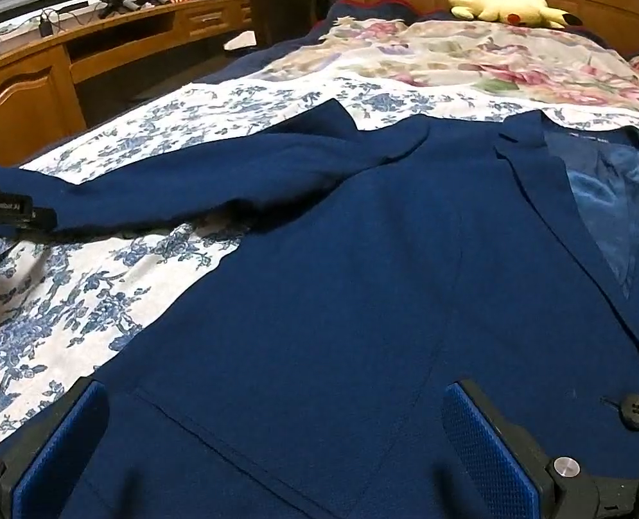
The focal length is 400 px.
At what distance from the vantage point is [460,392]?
97mm

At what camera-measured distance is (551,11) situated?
940mm

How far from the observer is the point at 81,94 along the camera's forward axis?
107.6 centimetres

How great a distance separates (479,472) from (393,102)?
468 mm

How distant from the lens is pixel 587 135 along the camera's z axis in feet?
1.153

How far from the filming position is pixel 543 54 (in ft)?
2.712

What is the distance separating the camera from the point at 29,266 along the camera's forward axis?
260mm

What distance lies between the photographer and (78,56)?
1.027 meters

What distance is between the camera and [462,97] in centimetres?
48.0

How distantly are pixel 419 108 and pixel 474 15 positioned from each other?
1.066m

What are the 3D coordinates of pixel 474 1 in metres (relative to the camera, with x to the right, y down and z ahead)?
(0.574, -0.899, 1.095)

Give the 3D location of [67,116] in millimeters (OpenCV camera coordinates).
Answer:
(-813, -479, 1040)

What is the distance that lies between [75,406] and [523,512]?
0.347 ft

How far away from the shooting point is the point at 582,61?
758 mm

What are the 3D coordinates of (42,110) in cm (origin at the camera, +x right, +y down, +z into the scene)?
(-85.2, -47.9, 94.6)
